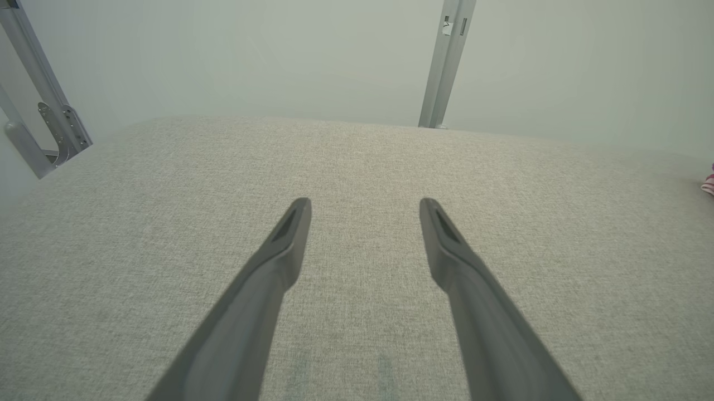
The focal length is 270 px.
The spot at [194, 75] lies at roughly 61.3 cm from the camera.
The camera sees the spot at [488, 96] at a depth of 67.4 cm.
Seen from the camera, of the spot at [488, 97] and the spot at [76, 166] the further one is the spot at [488, 97].
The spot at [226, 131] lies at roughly 34.6 cm from the camera.
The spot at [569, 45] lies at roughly 60.7 cm from the camera.
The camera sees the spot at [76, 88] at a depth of 61.0 cm.
